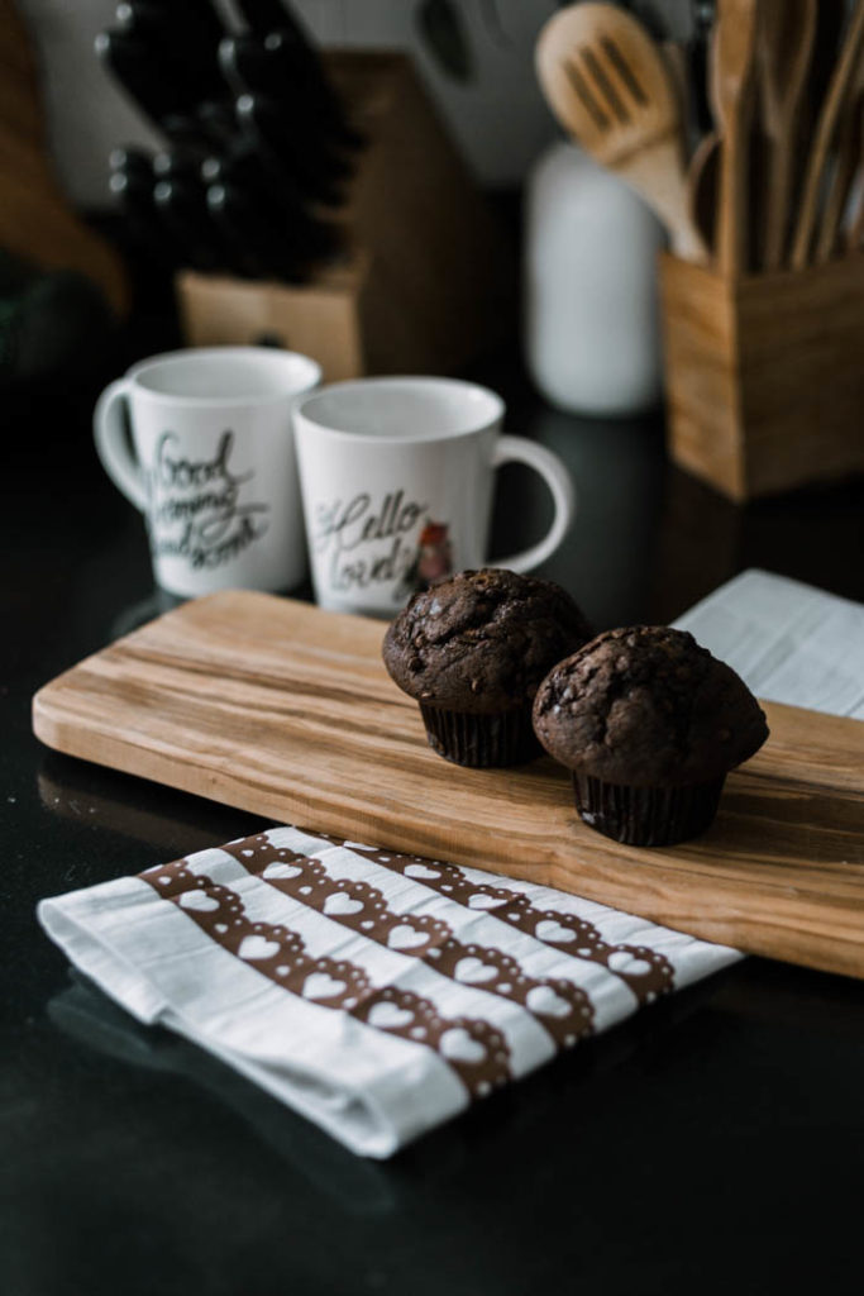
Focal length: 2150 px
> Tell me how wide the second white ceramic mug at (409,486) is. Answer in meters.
0.088 meters
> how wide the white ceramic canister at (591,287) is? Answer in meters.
0.072 meters
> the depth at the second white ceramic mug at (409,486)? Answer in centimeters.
89.6 centimeters
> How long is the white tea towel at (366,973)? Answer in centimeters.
22.1 centimeters
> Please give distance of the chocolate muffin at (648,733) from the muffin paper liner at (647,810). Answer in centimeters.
3.2 centimeters
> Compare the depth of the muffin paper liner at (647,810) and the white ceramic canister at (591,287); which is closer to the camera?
The muffin paper liner
